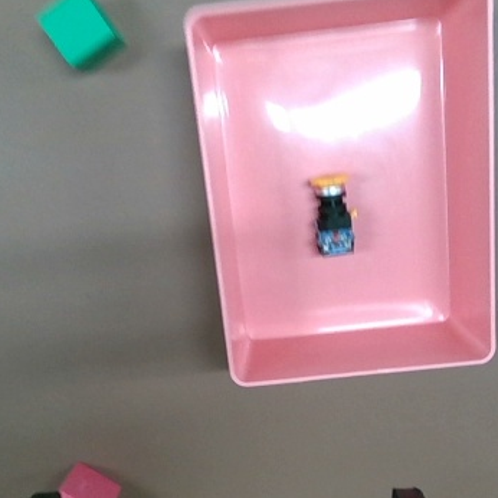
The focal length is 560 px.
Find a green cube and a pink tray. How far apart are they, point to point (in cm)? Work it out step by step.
Green cube: at (81, 30), depth ≈ 48.6 cm
Pink tray: at (363, 84), depth ≈ 53.4 cm
Difference in the image plane ≈ 25.8 cm
Depth difference = 53.4 - 48.6 = 4.8 cm
Distance = √(difference in the image plane² + depth difference²) = √(25.8² + 4.8²) = 26.2 cm
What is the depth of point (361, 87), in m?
0.53
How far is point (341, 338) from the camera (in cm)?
58.3
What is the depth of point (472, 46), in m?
0.47
